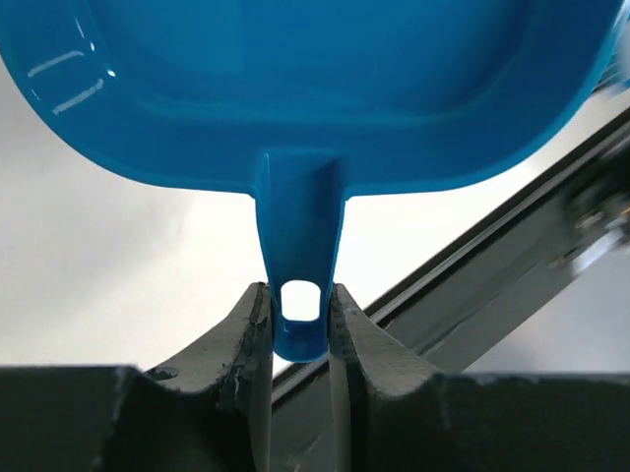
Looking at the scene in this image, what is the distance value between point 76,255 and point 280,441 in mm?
249

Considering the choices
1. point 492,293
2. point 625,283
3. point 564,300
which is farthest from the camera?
point 625,283

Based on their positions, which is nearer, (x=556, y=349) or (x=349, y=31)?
(x=349, y=31)

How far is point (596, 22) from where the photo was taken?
78mm

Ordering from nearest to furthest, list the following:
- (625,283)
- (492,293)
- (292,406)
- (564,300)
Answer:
(292,406)
(492,293)
(564,300)
(625,283)

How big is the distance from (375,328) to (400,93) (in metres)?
0.057

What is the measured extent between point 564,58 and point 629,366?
0.740 metres

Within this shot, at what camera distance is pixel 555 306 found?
19.58 inches

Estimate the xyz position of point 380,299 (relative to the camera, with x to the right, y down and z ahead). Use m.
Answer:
(0.057, 0.056, 0.377)

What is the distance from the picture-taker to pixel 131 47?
0.097m

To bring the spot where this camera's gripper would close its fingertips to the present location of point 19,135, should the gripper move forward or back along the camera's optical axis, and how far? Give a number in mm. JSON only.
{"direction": "forward", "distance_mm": 72}

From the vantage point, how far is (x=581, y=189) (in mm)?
438

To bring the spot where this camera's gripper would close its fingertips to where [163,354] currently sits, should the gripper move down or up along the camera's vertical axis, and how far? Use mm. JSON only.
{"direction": "down", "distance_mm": 66}

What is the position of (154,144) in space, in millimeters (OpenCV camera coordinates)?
(-37, -21, 97)

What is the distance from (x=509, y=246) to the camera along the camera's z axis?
0.426 m

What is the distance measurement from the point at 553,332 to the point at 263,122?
0.530m

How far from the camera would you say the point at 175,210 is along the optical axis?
27.1 centimetres

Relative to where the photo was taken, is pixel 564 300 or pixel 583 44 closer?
pixel 583 44

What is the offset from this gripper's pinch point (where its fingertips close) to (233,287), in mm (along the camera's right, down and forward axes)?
(-55, 18, 161)

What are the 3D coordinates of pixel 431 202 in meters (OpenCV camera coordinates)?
(0.097, -0.028, 0.359)

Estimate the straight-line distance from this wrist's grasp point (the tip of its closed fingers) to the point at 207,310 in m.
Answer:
0.178

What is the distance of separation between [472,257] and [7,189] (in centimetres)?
37.0

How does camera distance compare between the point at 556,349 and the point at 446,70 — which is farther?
the point at 556,349

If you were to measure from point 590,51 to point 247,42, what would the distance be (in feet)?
0.229

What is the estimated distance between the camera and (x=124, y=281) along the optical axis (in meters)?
0.274

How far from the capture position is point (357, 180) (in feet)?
0.316

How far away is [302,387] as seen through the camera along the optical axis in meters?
0.378
